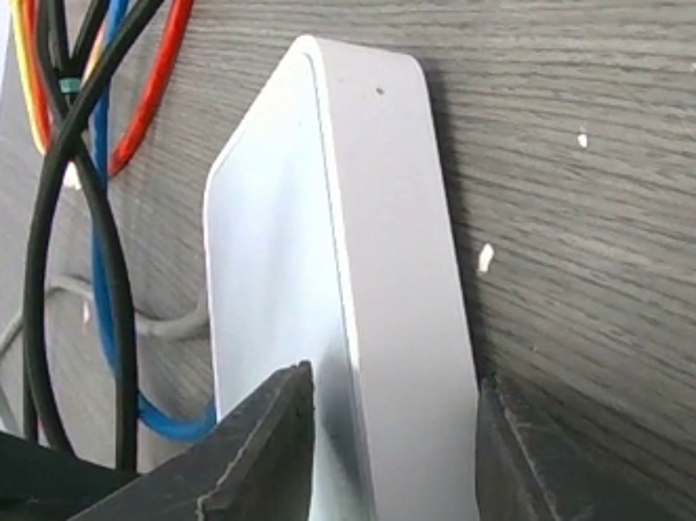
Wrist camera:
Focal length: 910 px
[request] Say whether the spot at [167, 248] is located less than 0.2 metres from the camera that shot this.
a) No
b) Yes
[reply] a
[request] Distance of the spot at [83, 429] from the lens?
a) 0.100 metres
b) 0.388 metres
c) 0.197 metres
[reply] b
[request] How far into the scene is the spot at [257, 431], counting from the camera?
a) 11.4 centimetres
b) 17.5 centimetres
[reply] a
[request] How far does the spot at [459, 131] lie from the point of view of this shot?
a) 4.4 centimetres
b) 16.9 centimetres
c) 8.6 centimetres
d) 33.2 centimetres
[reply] b
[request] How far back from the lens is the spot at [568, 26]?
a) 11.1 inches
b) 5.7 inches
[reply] b
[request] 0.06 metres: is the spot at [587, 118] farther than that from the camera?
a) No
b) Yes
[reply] b
